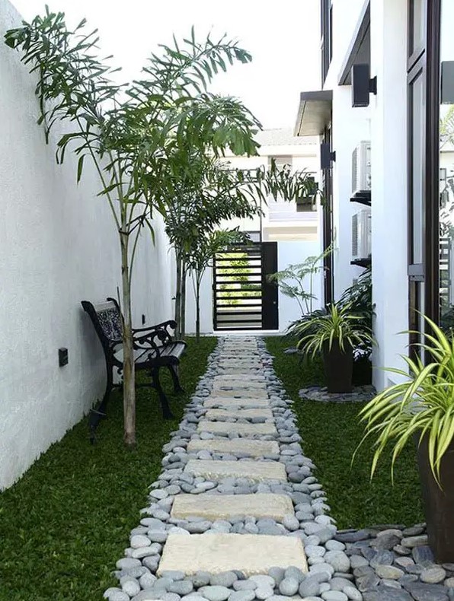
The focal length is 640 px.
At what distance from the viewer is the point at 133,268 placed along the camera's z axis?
7.17m

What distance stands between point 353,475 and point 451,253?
4.78 feet

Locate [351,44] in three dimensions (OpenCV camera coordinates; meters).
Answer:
(1.33, -2.74, 6.89)

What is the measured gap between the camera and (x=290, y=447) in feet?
12.7

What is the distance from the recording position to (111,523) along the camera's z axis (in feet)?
8.84

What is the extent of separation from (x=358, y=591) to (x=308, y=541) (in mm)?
408

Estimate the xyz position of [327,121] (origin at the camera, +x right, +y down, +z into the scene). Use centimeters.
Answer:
(152, -273, 981)

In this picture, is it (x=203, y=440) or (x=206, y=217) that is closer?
(x=203, y=440)

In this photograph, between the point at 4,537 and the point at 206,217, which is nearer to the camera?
the point at 4,537

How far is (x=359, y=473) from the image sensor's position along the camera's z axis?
3318mm

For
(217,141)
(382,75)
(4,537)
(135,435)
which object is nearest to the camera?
(4,537)

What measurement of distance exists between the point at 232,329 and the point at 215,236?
10.9 ft

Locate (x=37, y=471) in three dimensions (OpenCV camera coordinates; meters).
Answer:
(-0.99, 0.90, 3.39)

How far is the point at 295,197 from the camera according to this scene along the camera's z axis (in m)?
6.21

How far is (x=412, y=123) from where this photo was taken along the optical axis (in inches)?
189

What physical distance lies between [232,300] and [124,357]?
8128 millimetres

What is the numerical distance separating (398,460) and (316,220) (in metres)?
14.1

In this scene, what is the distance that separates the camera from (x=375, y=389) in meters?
5.55

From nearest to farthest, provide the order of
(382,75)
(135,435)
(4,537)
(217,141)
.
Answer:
1. (4,537)
2. (217,141)
3. (135,435)
4. (382,75)

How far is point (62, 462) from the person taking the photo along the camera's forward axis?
11.6 feet

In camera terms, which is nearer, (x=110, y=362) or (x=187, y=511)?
(x=187, y=511)

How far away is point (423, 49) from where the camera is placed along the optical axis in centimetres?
424

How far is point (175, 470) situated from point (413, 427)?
5.27 feet
